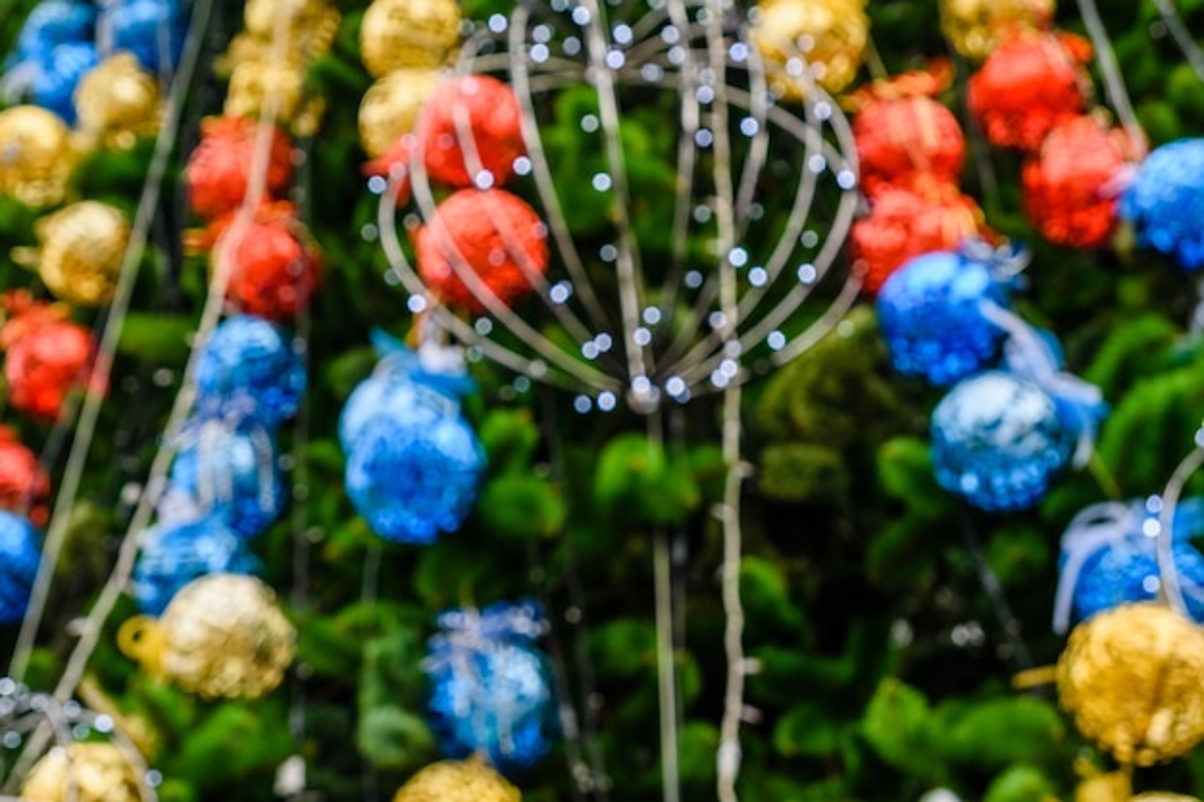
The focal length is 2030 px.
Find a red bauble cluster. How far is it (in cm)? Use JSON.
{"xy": [908, 175], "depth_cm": 140.4}
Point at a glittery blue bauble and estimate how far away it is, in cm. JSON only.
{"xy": [491, 697], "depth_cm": 121.3}
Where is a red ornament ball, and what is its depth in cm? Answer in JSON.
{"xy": [910, 227], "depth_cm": 134.7}
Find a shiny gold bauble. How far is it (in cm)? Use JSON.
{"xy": [216, 639], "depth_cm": 124.4}
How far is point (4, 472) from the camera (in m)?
1.474
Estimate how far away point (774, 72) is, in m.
1.463
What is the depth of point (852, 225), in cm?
140.0
